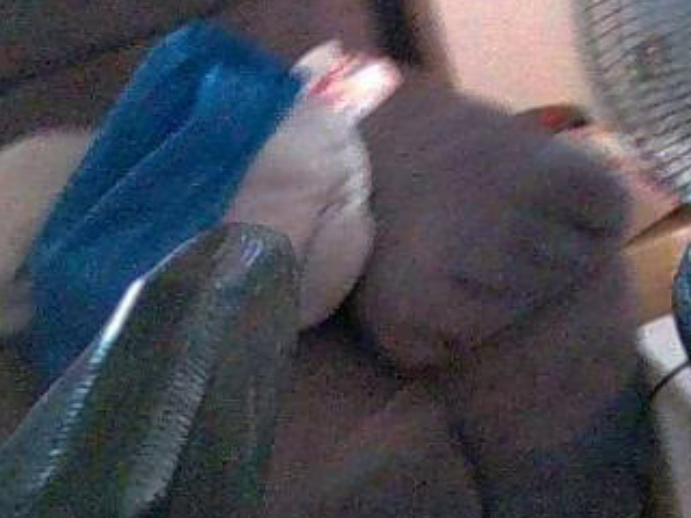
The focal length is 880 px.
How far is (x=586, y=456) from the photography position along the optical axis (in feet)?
3.002

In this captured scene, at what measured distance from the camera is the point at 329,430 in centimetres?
85.1

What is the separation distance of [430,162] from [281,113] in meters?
0.163

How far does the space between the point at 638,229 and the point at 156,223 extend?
0.514 meters

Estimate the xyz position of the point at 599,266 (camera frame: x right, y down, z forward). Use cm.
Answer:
(25.2, 0.7, 84.8)

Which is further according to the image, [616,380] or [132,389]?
[616,380]

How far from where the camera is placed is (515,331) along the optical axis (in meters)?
0.854

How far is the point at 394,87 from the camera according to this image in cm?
114.5

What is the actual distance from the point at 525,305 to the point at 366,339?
0.546ft

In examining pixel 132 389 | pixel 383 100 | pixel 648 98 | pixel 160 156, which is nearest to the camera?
pixel 132 389

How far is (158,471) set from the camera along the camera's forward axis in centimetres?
6.3

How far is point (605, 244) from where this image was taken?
2.729 feet

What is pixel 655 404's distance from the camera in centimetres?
90.3

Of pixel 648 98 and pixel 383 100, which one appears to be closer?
pixel 648 98

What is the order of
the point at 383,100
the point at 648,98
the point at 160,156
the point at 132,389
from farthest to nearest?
the point at 383,100, the point at 160,156, the point at 648,98, the point at 132,389

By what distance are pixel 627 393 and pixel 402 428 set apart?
0.248 meters

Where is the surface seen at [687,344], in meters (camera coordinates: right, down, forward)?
(0.041, 0.010, 0.102)

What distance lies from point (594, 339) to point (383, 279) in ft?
0.747

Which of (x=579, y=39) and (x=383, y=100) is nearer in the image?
(x=579, y=39)

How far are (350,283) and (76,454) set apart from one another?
0.821m

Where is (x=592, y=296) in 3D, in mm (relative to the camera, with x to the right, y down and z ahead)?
(249, 37, 862)

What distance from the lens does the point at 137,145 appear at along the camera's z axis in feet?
2.965

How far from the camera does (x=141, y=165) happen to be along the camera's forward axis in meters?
0.851
